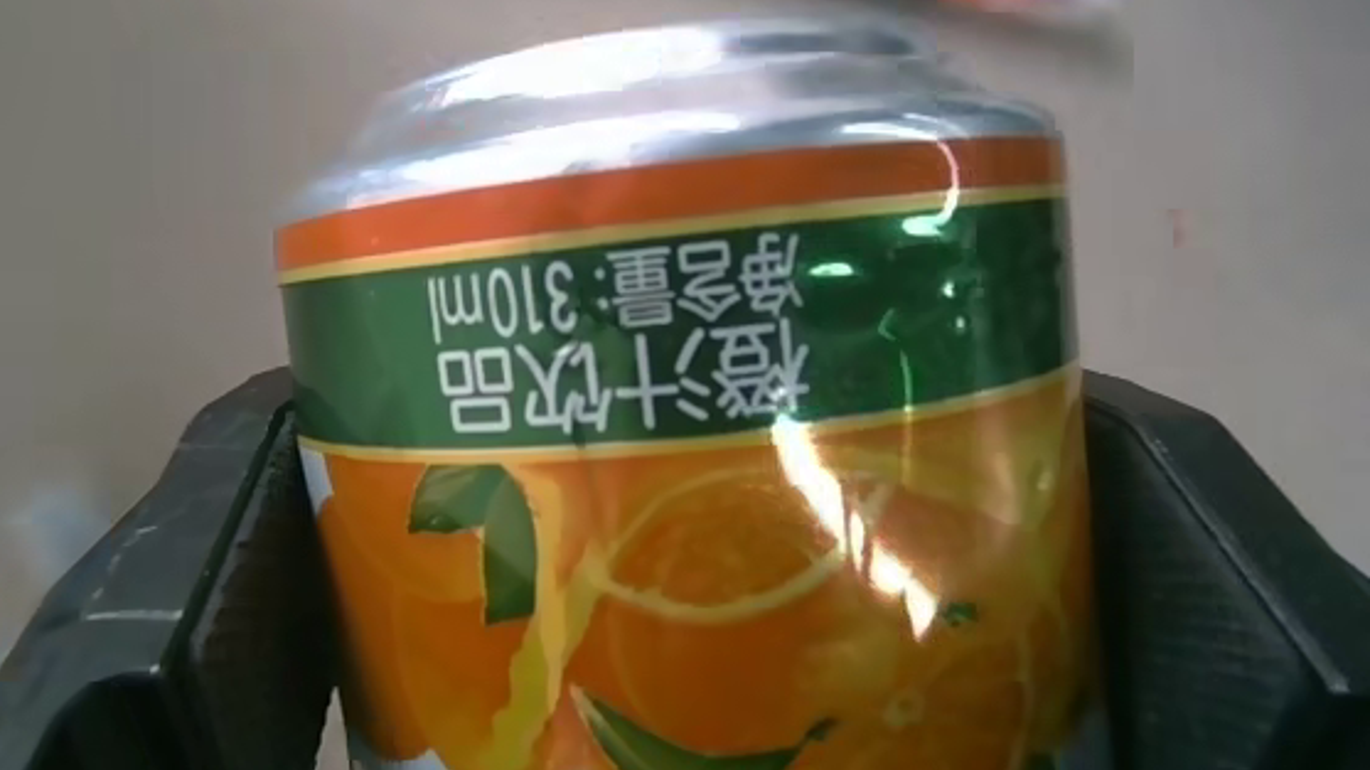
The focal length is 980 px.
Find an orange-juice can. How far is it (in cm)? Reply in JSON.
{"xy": [692, 478], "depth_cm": 6.0}
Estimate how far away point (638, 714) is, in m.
0.06
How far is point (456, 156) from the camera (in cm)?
6.5
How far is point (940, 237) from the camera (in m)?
0.06
